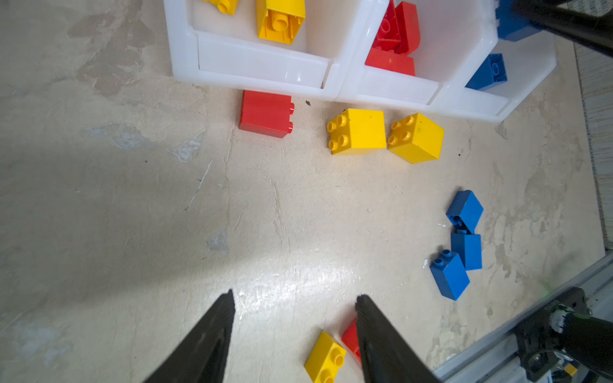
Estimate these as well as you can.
Name the horizontal side of the gripper, as seen in the picture, where the blue lego at x=448, y=270 is.

Right

Horizontally in the frame, is the hand to the right or left of the yellow brick at x=416, y=138?

Left

In the image, should the yellow brick at x=416, y=138 move up or down to reach the blue lego at x=448, y=270?

Down

